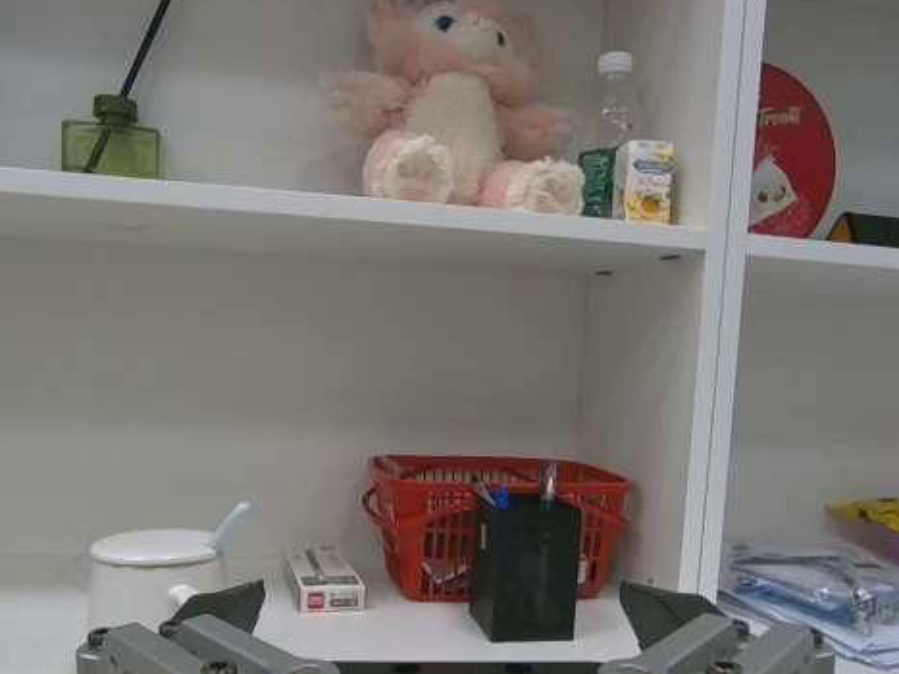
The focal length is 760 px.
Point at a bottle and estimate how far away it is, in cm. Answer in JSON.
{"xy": [131, 147], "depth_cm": 72.7}
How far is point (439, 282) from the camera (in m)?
0.837
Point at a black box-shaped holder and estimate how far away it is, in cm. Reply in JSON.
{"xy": [524, 576], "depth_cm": 60.4}
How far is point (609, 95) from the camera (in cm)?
71.1
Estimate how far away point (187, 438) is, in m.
0.802
